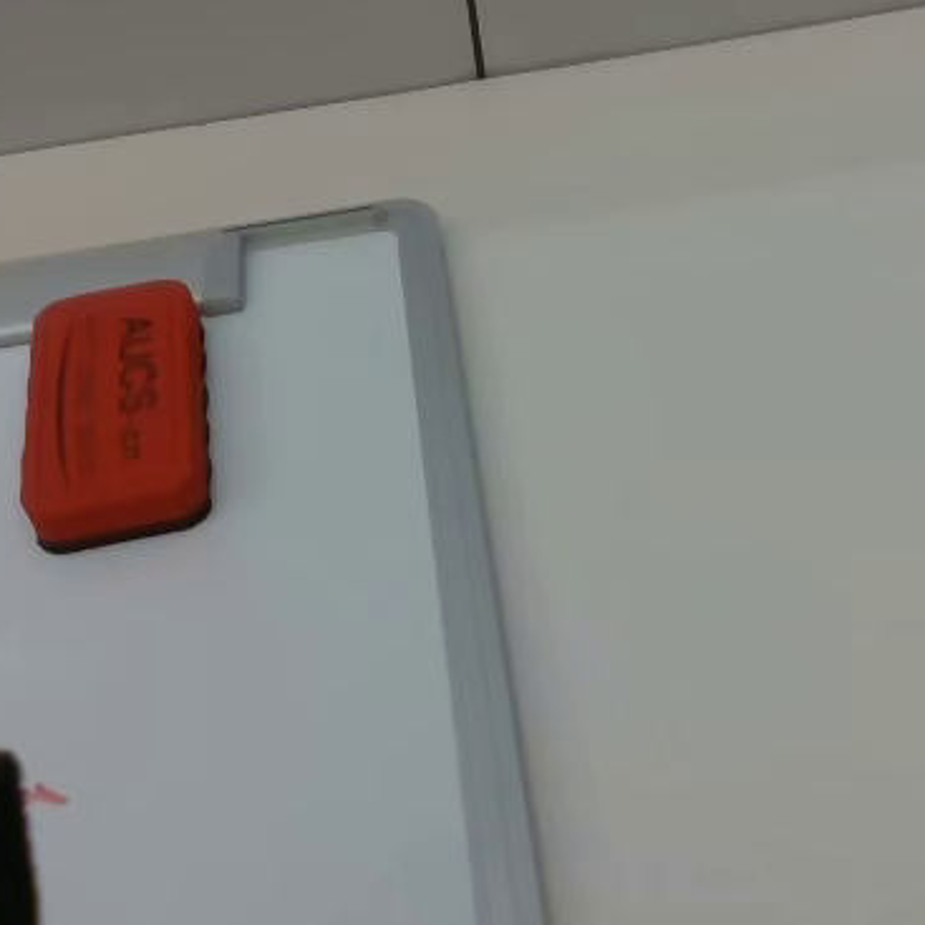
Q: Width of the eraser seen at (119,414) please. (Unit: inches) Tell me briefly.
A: The true width of the eraser seen at (119,414) is 2 inches.
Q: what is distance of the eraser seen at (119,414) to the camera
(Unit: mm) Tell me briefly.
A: The estimated depth of the eraser seen at (119,414) from the camera is 509 millimetres.
